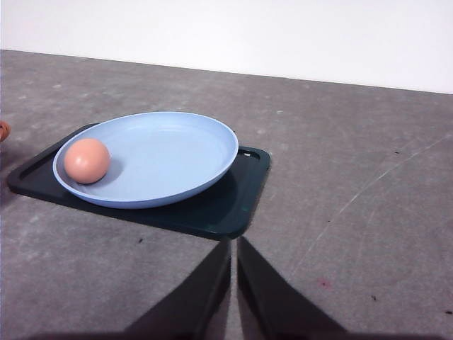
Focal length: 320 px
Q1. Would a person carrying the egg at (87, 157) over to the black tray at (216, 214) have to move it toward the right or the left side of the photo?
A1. right

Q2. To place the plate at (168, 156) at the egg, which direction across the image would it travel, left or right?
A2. left

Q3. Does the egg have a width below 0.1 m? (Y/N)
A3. Y

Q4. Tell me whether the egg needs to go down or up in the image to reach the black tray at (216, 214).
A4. down

